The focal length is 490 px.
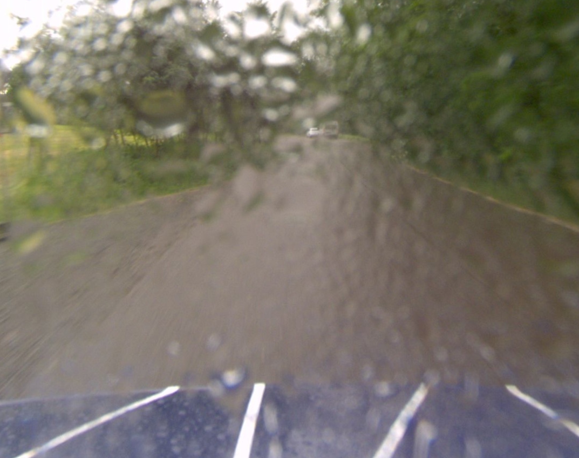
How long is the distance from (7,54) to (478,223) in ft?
49.8

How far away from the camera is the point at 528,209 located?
942 centimetres

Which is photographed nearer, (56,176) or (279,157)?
(56,176)

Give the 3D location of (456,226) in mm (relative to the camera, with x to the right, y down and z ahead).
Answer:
(2856, -97, 8808)

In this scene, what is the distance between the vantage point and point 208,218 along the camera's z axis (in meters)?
9.70

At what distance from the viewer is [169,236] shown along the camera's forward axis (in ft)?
27.0

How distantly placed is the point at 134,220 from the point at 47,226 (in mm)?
1769

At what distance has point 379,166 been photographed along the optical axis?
21.2 meters

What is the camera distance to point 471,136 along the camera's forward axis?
39.8ft

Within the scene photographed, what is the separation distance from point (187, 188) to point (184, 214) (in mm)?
5611

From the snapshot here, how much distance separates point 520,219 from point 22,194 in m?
10.8

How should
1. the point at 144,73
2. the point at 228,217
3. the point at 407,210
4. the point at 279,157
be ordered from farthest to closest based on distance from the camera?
the point at 279,157, the point at 144,73, the point at 407,210, the point at 228,217

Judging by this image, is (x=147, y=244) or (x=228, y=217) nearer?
(x=147, y=244)

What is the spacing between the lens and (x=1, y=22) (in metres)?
15.3

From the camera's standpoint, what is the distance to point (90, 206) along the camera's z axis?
1130 centimetres

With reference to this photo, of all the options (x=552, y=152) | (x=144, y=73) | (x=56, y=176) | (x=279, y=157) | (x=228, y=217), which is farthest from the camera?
(x=279, y=157)

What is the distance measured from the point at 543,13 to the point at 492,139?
233 inches

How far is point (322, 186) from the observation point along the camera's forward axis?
1470 centimetres

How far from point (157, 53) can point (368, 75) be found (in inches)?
389

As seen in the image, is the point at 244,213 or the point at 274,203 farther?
the point at 274,203

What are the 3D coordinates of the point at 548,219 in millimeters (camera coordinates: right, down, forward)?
(4392, -221, 8800)

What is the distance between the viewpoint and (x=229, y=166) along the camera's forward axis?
21663 millimetres

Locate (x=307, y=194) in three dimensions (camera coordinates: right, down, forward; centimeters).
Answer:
(45, -93, 1305)
